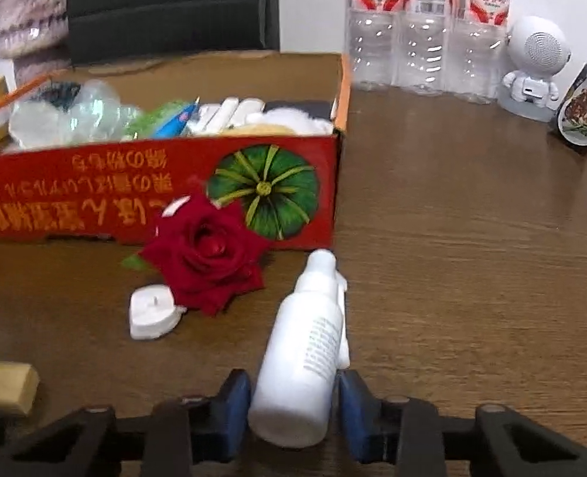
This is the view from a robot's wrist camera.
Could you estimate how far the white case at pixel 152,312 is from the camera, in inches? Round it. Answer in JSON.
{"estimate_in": 8}

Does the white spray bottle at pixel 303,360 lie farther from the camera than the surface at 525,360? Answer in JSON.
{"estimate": false}

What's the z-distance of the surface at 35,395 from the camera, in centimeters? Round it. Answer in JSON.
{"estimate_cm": 17}

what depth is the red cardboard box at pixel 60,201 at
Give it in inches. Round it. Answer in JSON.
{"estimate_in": 9}

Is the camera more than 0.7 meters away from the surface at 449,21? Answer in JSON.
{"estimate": false}

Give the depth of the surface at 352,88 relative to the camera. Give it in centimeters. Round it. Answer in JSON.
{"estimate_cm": 53}

